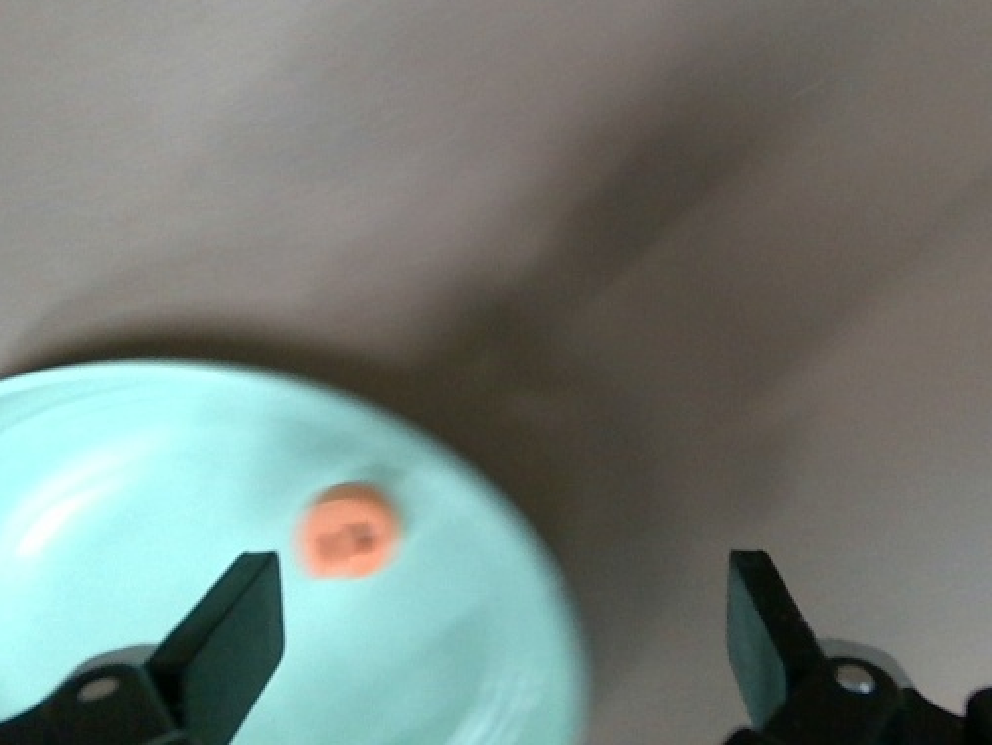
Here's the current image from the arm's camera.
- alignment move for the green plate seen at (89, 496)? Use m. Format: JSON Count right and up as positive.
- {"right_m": -0.110, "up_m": 0.003}
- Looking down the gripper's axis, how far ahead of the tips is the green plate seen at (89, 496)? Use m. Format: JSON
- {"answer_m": 0.033}
